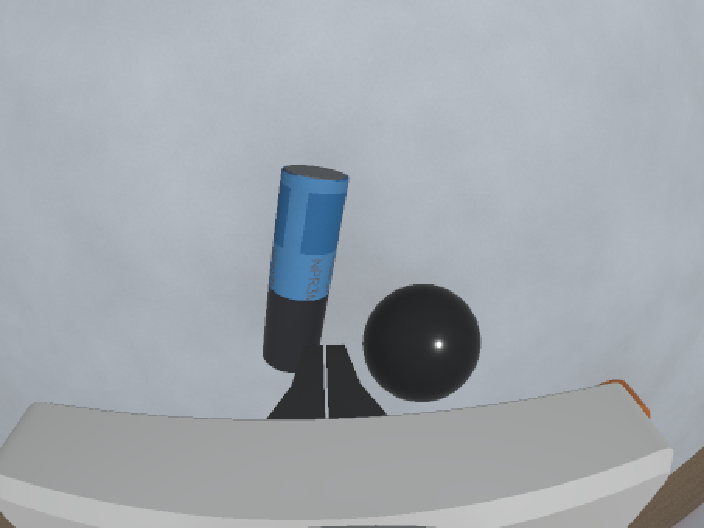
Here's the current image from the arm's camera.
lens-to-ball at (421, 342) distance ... 11.7 cm
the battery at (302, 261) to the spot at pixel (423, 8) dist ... 9.1 cm
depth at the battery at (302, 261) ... 12.0 cm
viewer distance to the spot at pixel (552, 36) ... 11.5 cm
